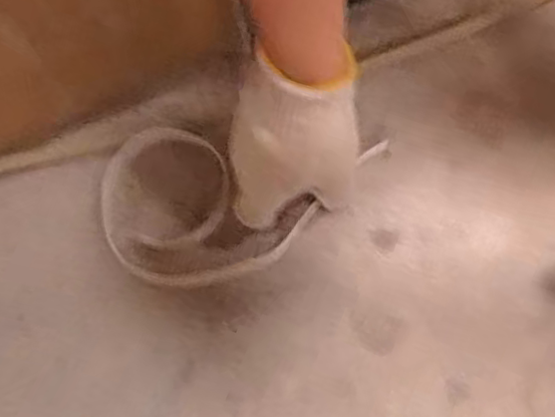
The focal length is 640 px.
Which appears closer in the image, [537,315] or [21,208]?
[537,315]

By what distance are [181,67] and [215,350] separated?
23.3 centimetres

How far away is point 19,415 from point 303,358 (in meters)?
0.212

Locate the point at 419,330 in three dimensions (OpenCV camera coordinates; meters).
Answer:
(0.109, 0.092, 0.481)

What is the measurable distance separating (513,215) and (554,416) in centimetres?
15.1

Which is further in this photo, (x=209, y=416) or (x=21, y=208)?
(x=21, y=208)

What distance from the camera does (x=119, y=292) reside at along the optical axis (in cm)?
51.9

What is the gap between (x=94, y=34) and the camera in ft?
1.591

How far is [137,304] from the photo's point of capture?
1.683ft

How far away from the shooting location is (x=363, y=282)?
1.624 feet

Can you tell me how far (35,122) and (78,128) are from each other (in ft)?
0.109

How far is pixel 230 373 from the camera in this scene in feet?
1.583

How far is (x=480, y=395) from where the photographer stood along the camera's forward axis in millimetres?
456

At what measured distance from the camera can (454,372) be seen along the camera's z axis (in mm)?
466

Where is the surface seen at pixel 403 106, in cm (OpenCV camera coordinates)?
(10.8, -8.7, 53.9)

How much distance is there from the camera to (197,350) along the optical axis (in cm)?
48.9

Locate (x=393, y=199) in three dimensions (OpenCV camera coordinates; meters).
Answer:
(0.094, -0.008, 0.511)

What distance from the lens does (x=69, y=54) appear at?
49.0 centimetres

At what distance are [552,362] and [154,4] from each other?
391 mm

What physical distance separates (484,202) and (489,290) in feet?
0.238
